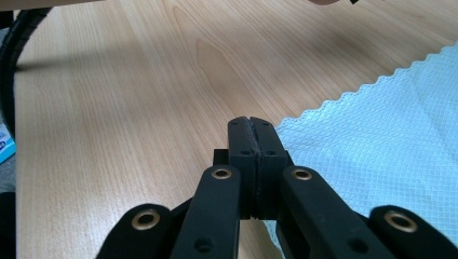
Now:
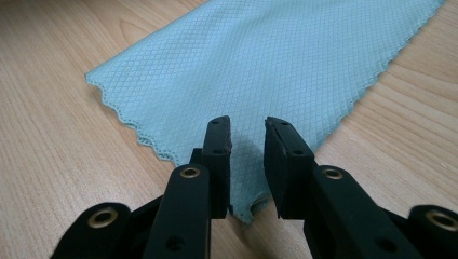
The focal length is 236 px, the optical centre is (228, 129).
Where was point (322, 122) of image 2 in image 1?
out of view
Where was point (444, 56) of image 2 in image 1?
out of view
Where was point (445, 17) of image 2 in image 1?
out of view
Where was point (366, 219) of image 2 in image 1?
on the gripper
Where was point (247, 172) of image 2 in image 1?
out of view
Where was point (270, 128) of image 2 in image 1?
on the gripper
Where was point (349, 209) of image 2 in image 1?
on the gripper
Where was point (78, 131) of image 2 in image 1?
out of view
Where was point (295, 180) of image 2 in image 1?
on the gripper
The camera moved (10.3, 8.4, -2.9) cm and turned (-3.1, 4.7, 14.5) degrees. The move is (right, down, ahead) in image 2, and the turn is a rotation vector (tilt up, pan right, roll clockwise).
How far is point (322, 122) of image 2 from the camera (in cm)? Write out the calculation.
In image 1: out of view, so can't triangulate
Depth: about 11.6 cm
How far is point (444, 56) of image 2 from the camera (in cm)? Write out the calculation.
In image 1: out of view, so can't triangulate
Depth: about 14.5 cm
